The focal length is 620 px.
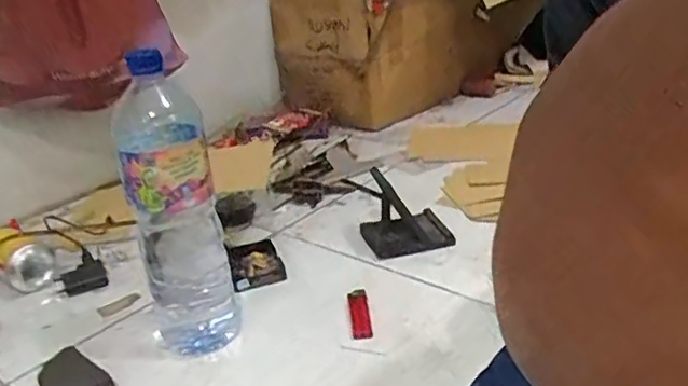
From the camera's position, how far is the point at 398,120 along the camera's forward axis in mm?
1416

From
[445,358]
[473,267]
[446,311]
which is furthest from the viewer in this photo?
[473,267]

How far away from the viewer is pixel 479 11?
1444mm

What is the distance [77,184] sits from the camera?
1152mm

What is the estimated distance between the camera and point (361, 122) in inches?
53.66

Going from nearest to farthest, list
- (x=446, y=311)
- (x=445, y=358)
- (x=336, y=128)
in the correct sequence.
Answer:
(x=445, y=358), (x=446, y=311), (x=336, y=128)

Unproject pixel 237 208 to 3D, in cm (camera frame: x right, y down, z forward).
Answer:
(-16.3, 2.4, 94.9)

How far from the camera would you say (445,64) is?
56.81 inches

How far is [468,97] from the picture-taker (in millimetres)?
1488

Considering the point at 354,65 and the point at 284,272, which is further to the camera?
the point at 354,65

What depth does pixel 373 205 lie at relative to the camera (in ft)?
3.258

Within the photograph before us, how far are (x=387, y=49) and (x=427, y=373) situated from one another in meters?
0.826

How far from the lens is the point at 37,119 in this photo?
102.5 cm

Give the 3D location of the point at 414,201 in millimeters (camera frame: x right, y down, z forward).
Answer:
(110, 13, 967)

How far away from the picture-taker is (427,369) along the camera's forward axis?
2.051 feet

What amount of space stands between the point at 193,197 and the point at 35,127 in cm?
59.4

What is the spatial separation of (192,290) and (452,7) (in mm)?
987

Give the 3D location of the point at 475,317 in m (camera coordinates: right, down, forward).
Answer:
(0.143, 0.136, 0.677)

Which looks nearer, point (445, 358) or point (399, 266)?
point (445, 358)

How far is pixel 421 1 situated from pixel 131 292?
2.798 feet

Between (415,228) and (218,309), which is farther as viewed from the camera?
(415,228)

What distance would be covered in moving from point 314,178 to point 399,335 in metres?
0.463
